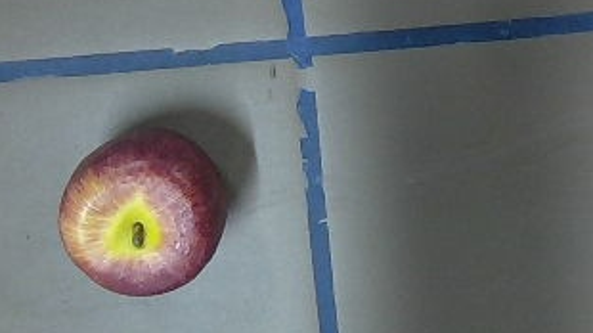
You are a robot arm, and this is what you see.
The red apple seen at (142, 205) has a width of 3.0in.
